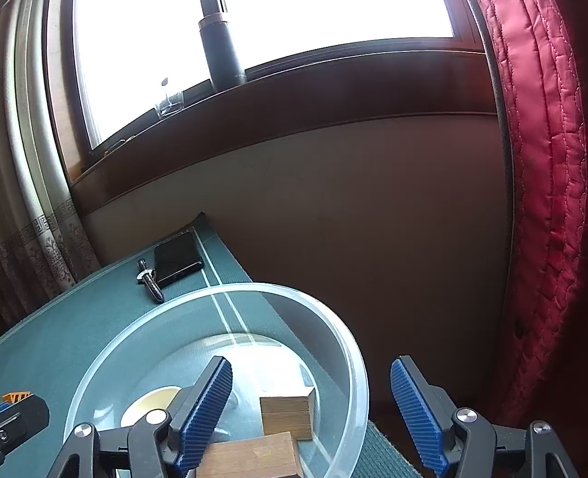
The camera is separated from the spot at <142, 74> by 22.3in.
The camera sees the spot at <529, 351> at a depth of 9.7in.
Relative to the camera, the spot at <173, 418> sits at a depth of 2.6in.
